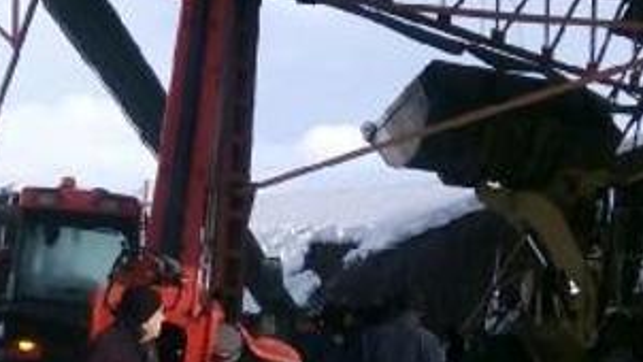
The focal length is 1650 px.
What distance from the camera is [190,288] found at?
32.6 feet

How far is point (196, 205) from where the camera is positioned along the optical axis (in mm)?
14873

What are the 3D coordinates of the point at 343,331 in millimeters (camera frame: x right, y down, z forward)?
(240, 1613, 17673)

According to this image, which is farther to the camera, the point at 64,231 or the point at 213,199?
the point at 213,199

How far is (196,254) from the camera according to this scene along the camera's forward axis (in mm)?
14725

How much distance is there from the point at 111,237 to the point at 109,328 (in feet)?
13.5

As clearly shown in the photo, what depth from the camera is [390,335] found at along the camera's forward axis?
361 inches

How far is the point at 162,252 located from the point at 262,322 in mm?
1314

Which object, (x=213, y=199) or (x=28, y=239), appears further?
(x=213, y=199)

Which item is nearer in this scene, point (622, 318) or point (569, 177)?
point (622, 318)

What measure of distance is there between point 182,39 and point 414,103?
316cm

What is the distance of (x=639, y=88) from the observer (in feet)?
63.8

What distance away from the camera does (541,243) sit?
15032 millimetres

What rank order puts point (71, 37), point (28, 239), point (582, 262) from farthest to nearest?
1. point (71, 37)
2. point (582, 262)
3. point (28, 239)

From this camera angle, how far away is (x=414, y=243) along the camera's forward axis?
78.5 ft

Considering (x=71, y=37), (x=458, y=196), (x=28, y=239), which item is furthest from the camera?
(x=458, y=196)

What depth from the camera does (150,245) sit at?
14256 millimetres

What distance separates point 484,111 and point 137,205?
4468mm

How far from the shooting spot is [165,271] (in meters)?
9.52

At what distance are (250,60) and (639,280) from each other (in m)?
4.71

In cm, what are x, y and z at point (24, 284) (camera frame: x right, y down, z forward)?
(-207, 72, 1140)

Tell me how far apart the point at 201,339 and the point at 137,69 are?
8.21 meters

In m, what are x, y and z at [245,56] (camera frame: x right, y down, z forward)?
(-0.73, -1.20, 15.87)
